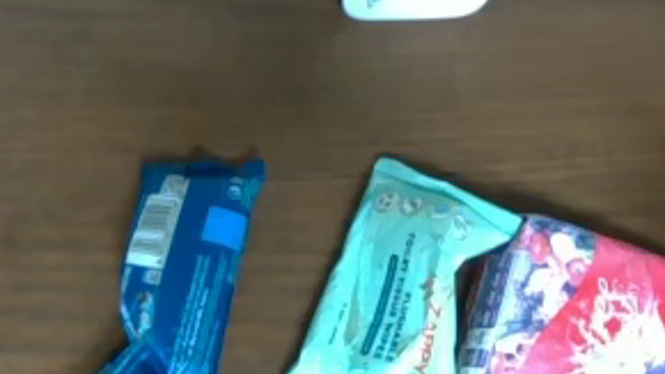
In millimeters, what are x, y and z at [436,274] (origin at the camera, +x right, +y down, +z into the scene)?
(49, 41, 344)

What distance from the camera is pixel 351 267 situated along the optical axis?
1.195ft

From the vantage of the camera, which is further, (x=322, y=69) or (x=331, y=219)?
(x=322, y=69)

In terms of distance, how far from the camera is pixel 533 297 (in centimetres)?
33.3

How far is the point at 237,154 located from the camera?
390mm

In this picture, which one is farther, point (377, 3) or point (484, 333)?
point (377, 3)

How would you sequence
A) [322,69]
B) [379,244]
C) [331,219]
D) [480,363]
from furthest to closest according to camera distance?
[322,69]
[331,219]
[379,244]
[480,363]

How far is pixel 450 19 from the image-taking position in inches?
17.33

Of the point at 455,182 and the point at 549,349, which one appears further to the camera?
the point at 455,182

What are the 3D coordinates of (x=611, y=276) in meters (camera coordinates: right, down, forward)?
(0.132, 0.042, 0.342)

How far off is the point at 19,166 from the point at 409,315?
199 mm

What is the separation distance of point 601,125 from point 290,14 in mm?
194

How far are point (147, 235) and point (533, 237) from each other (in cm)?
17.5

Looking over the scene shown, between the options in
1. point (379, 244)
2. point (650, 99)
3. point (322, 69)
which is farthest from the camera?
point (650, 99)

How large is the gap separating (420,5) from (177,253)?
0.636ft

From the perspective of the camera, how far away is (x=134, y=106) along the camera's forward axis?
15.33 inches

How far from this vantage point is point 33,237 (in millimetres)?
360

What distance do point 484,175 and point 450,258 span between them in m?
0.080

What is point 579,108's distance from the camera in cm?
43.6

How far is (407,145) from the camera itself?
40.8cm

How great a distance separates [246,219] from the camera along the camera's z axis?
35.3cm

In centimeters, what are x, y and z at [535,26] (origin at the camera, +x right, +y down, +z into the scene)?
(12.5, -9.9, 45.0)

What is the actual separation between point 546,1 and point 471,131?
0.109 m
